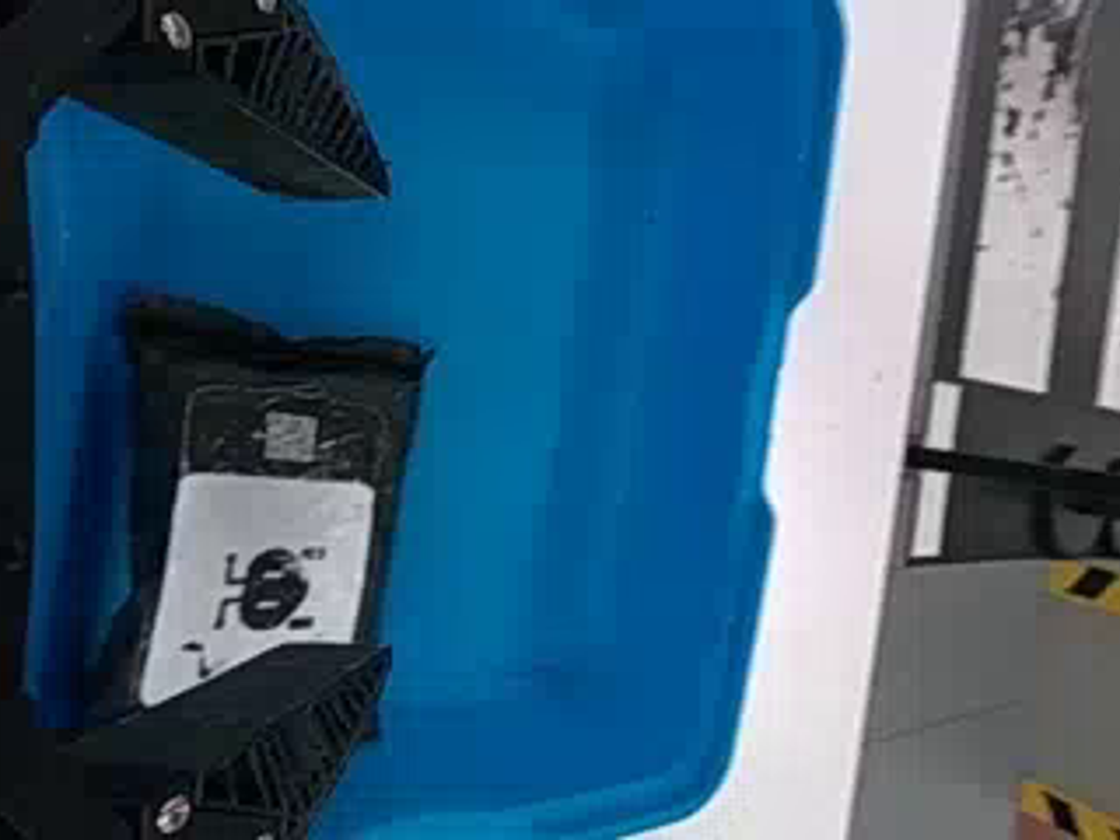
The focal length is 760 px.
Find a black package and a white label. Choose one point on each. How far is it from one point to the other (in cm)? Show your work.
Black package: pixel (274, 414), depth ~ 22.0 cm
White label: pixel (267, 540), depth ~ 22.0 cm
Gap in the image plane ~ 3.7 cm
Depth gap = 22.0 - 22.0 = 0.0 cm
Total distance = sqrt(gap in the image plane**2 + depth gap**2) = sqrt(3.7**2 + 0.0**2) = 3.7 cm
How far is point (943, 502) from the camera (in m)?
1.79
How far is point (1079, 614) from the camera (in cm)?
205.4
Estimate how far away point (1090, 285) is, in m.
2.13
